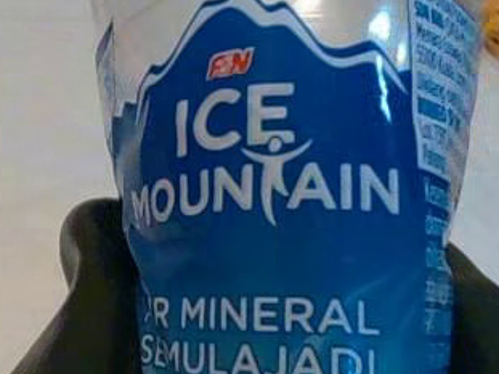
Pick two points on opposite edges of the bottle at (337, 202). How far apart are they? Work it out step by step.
Real span ≈ 3.7 cm
Opposite edges: (122, 202), (454, 202)
Apparent span = 454 - 122 = 332 px
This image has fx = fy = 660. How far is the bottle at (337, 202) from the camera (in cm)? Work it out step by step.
Distance = focal length · real span / apparent span = 660 · 3.7 / 332 = 7.4 cm
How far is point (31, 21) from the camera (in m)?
0.54
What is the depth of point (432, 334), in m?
0.07
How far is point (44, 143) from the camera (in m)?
0.40
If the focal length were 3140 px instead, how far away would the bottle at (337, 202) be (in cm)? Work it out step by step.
Distance = focal length · real span / apparent span = 3140 · 3.7 / 332 = 35.0 cm
